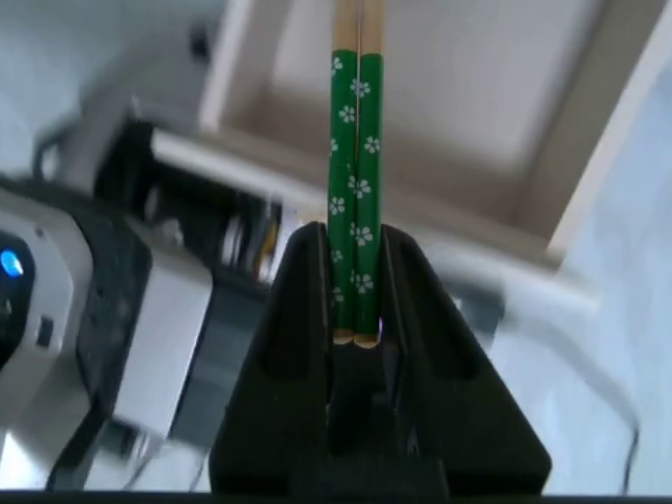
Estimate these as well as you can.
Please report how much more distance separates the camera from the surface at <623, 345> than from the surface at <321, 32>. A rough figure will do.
40 centimeters.
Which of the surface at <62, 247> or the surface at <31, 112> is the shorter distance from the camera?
The surface at <62, 247>.
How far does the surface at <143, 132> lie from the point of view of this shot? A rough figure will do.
69 centimeters.
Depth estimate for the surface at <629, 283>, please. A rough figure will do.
86 centimeters.
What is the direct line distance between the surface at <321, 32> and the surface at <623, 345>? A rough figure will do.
81 centimeters.
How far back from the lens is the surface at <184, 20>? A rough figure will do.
83 centimeters.
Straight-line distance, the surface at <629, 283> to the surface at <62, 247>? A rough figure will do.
92 centimeters.
